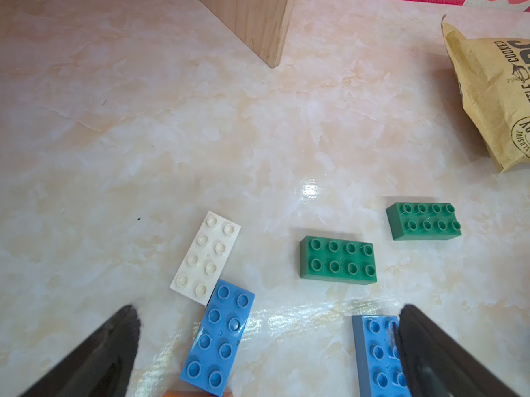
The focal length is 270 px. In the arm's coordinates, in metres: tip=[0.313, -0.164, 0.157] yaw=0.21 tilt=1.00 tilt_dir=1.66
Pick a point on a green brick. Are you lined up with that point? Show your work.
Green brick: pixel (338, 260)
Spot straight below the gripper: (241, 325)
Gap right in the image ≈ 0.083 m
Gap up in the image ≈ 0.046 m
Image right, in the arm's axes = (cos(yaw), sin(yaw)) = (cos(0.21), sin(0.21)) = (0.978, 0.208)
Image up, in the arm's axes = (-sin(yaw), cos(yaw)) = (-0.208, 0.978)
Move = gap right × image right + gap up × image up = 0.083 × (0.978, 0.208) + 0.046 × (-0.208, 0.978) = (0.072, 0.062) m
Target = tip + move = (0.313, -0.164) + (0.072, 0.062) = (0.385, -0.102) m
Length of the move = √(0.072² + 0.062²) = 0.095 m
Lined up (within 0.02 m)? 0.095 ≥ 0.02, so no
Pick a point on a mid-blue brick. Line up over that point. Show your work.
Mid-blue brick: pixel (217, 341)
Spot straight below the gripper: (241, 325)
Gap right in the image ≈ -0.016 m
Gap up in the image ≈ -0.010 m
Image right, in the arm's axes = (cos(yaw), sin(yaw)) = (cos(0.21), sin(0.21)) = (0.978, 0.208)
Image up, in the arm's axes = (-sin(yaw), cos(yaw)) = (-0.208, 0.978)
Move = gap right × image right + gap up × image up = -0.016 × (0.978, 0.208) + (-0.010) × (-0.208, 0.978) = (-0.014, -0.013) m
Target = tip + move = (0.313, -0.164) + (-0.014, -0.013) = (0.299, -0.177) m
Length of the move = √((-0.014)² + (-0.013)²) = 0.019 m
Lined up before the move (within 0.02 m)? 0.019 < 0.02, so yes
